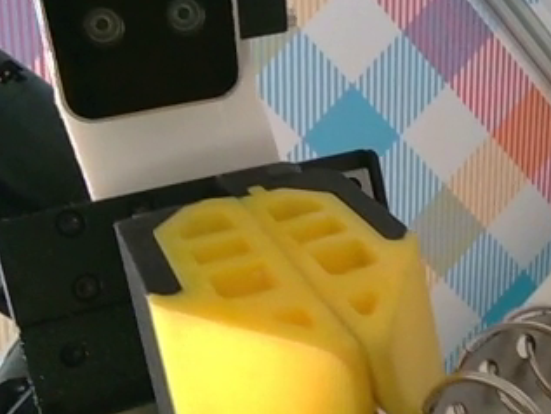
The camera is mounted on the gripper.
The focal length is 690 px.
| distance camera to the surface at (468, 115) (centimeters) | 83.9 |
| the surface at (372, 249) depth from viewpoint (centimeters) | 12.3 |
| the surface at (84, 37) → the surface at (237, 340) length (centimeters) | 8.2 |
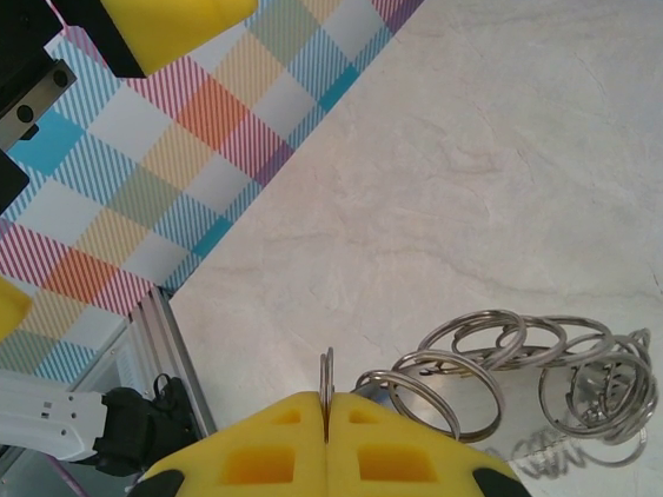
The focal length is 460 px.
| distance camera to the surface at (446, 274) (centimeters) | 49.5 |
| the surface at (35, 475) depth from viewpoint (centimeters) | 80.0 |
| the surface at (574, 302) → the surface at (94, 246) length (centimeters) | 67.9 |
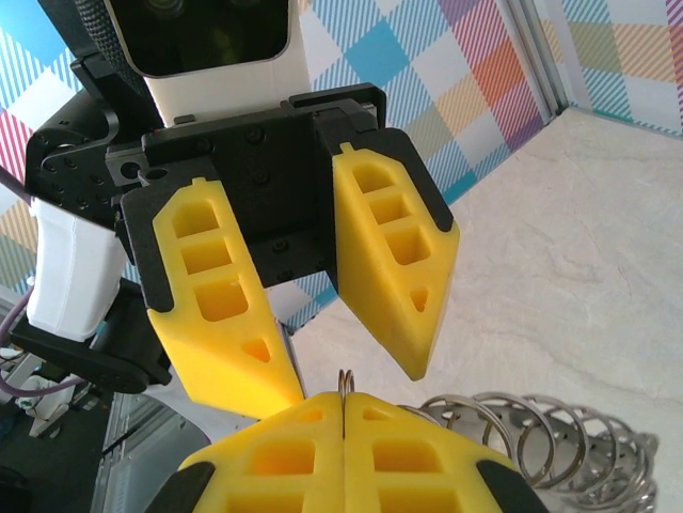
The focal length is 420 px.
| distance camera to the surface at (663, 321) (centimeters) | 47.8 |
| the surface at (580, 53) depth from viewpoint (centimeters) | 69.3 |
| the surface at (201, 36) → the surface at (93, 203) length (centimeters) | 16.6 |
